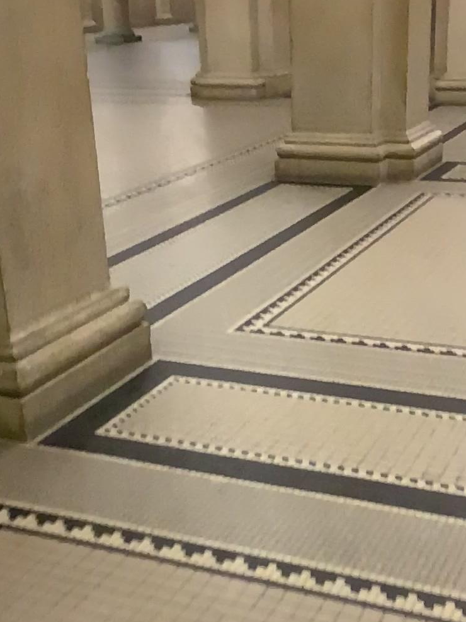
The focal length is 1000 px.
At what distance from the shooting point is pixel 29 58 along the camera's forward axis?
9.39ft

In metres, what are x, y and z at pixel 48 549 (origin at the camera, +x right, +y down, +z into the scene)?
(-0.43, 0.56, 2.34)

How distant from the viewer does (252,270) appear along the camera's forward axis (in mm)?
4514

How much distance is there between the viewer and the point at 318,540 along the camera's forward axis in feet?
7.58

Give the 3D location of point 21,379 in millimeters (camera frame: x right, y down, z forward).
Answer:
(-603, 196, 2872)

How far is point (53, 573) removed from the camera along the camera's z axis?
2.24 meters

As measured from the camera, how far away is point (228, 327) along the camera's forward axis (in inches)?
150

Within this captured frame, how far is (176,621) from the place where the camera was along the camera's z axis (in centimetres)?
203

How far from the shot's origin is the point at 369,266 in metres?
4.51

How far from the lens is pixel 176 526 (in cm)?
241

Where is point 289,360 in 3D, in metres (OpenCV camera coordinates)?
(0.20, 0.17, 3.46)

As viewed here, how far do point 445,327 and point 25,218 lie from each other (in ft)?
5.36

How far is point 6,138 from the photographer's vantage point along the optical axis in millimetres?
2805
